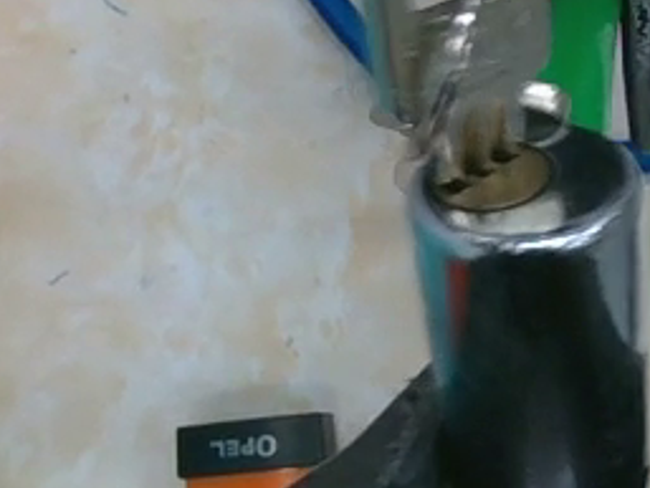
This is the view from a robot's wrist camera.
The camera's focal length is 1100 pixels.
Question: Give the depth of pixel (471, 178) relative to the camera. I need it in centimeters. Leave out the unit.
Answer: 10

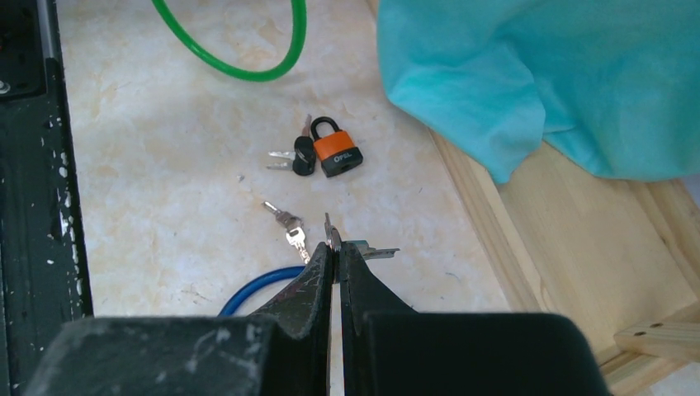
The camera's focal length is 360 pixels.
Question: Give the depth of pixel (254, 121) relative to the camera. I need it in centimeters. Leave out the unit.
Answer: 42

